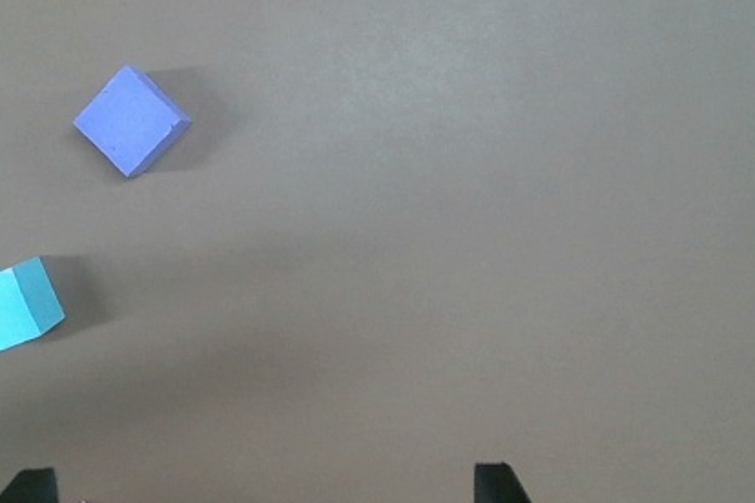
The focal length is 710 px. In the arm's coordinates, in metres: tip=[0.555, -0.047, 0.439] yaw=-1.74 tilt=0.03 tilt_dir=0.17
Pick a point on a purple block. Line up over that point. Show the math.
Purple block: pixel (132, 119)
Spot straight below the gripper: (303, 241)
Gap right in the picture ≈ -0.127 m
Gap up in the picture ≈ 0.103 m
Picture right, in the arm's axes = (cos(yaw), sin(yaw)) = (cos(-1.74), sin(-1.74)) = (-0.168, -0.986)
Picture up, in the arm's axes = (-sin(yaw), cos(yaw)) = (0.986, -0.168)
Move = gap right × picture right + gap up × picture up = -0.127 × (-0.168, -0.986) + 0.103 × (0.986, -0.168) = (0.123, 0.108) m
Target = tip + move = (0.555, -0.047) + (0.123, 0.108) = (0.678, 0.061) m
Distance to move = √(0.123² + 0.108²) = 0.164 m
Lined up already (within 0.02 m)? 0.164 ≥ 0.02, so no
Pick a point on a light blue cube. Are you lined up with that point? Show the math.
Light blue cube: pixel (10, 307)
Spot straight below the gripper: (303, 241)
Gap right in the picture ≈ -0.228 m
Gap up in the picture ≈ -0.040 m
Picture right, in the arm's axes = (cos(yaw), sin(yaw)) = (cos(-1.74), sin(-1.74)) = (-0.168, -0.986)
Picture up, in the arm's axes = (-sin(yaw), cos(yaw)) = (0.986, -0.168)
Move = gap right × picture right + gap up × picture up = -0.228 × (-0.168, -0.986) + (-0.040) × (0.986, -0.168) = (-0.001, 0.232) m
Target = tip + move = (0.555, -0.047) + (-0.001, 0.232) = (0.554, 0.185) m
Distance to move = √((-0.001)² + 0.232²) = 0.232 m
Lined up (within 0.02 m)? 0.232 ≥ 0.02, so no
